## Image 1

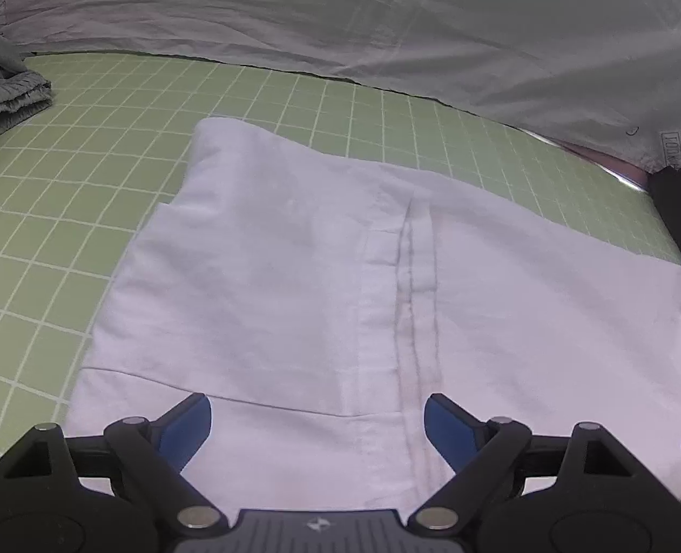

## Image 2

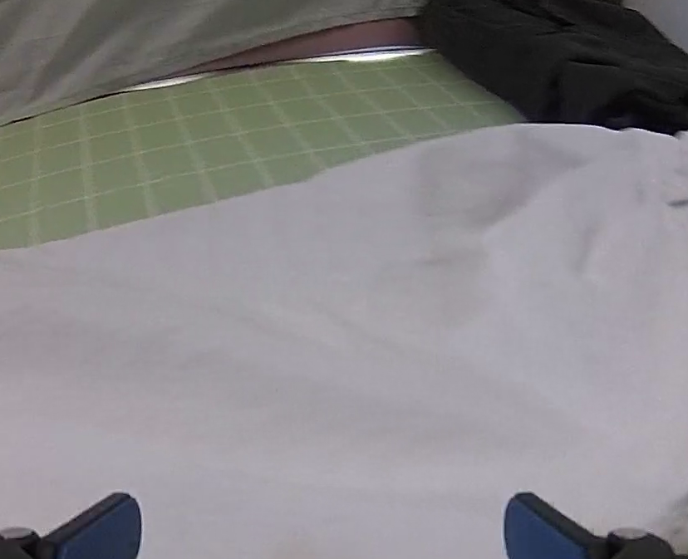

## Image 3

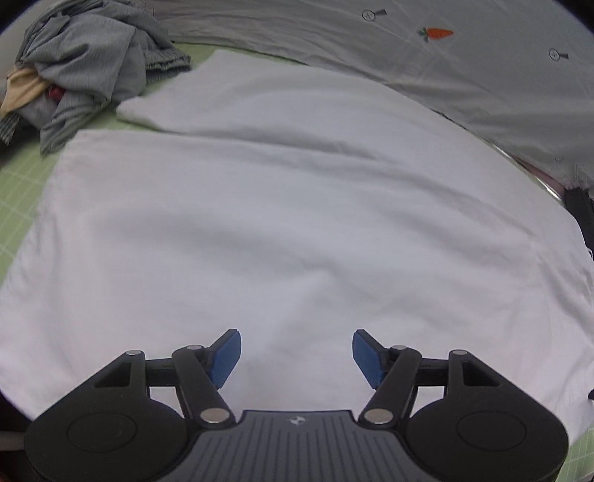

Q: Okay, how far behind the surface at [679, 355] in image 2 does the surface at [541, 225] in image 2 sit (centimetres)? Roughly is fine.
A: 9 cm
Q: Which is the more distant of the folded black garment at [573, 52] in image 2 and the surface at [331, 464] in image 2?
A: the folded black garment at [573, 52] in image 2
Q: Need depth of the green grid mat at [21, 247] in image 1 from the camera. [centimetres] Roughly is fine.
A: 25 cm
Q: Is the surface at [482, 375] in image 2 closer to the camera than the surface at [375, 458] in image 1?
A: no
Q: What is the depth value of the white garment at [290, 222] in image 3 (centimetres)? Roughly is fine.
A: 23 cm
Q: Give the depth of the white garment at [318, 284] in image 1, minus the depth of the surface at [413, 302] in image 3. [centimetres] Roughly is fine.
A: 5 cm
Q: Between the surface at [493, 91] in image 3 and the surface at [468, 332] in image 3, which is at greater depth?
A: the surface at [493, 91] in image 3
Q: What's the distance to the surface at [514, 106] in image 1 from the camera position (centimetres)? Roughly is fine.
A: 54 cm
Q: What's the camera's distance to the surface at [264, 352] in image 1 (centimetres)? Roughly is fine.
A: 21 cm
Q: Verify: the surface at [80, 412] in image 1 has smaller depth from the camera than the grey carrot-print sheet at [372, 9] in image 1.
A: yes
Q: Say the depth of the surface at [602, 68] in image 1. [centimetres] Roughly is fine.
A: 46 cm
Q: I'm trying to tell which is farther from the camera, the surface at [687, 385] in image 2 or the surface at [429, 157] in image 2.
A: the surface at [429, 157] in image 2
